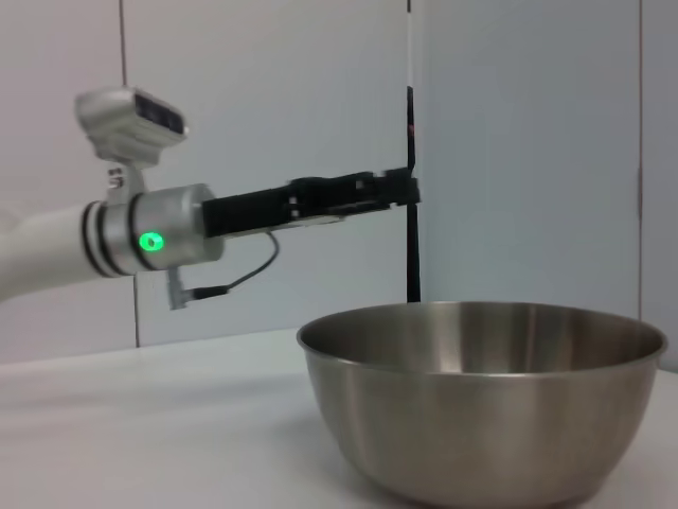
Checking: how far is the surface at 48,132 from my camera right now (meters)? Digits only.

0.755

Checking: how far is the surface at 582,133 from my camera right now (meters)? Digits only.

0.732

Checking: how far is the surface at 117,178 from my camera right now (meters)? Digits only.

0.485

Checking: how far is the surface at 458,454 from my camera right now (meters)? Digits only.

0.318

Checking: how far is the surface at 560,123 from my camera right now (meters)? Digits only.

0.758

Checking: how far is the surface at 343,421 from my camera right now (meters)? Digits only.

0.357

